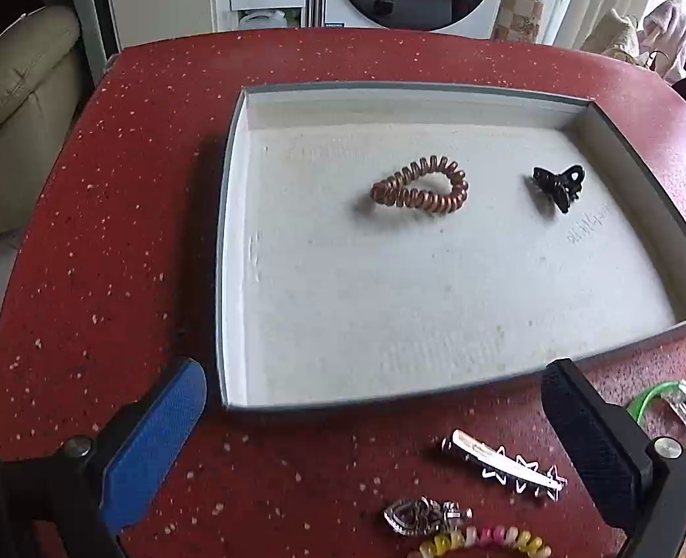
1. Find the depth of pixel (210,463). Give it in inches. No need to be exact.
6 in
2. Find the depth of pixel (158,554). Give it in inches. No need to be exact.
5 in
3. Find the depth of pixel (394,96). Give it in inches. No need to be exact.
11 in
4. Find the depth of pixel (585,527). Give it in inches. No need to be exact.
6 in
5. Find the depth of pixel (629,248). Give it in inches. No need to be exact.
9 in
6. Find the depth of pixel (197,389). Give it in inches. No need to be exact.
4 in
